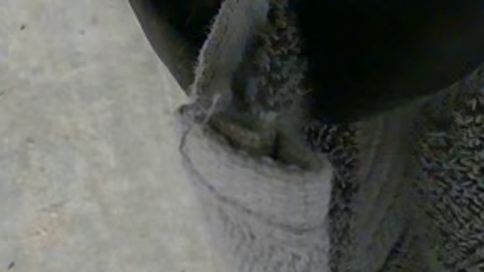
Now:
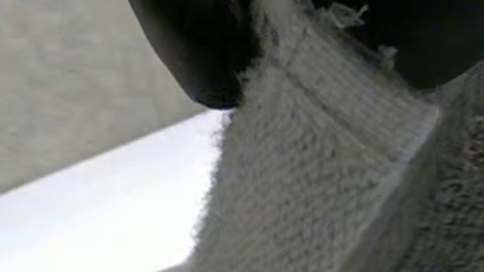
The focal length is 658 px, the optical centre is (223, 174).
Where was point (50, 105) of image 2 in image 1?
[116, 267]
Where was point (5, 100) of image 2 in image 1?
[73, 261]
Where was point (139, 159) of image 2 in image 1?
out of view
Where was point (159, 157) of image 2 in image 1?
out of view
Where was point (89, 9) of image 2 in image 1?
[159, 175]
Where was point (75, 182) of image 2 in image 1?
out of view
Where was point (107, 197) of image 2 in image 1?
out of view
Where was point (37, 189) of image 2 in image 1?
out of view
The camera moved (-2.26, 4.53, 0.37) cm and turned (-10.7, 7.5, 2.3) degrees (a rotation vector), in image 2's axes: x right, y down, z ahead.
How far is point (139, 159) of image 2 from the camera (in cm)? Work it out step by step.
Same point in image 1: out of view, so can't triangulate
Depth ≈ 62.6 cm
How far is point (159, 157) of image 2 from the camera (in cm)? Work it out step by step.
Same point in image 1: out of view, so can't triangulate
Depth ≈ 61.5 cm
